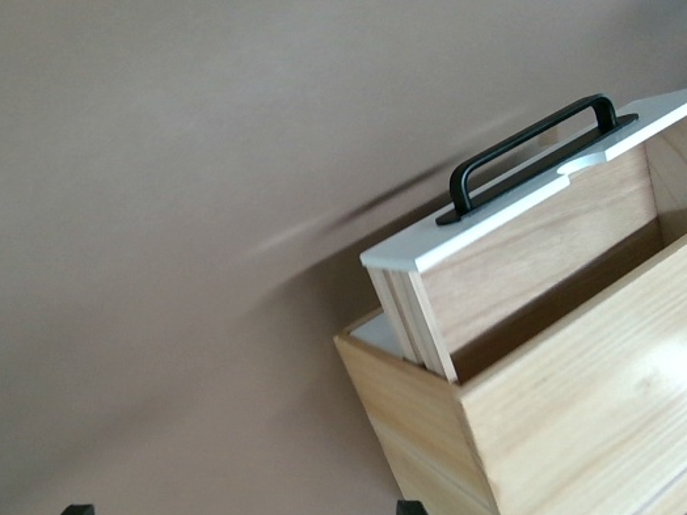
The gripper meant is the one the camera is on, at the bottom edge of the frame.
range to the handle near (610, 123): 407 mm.
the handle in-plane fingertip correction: Right: 276 mm, up: 199 mm.
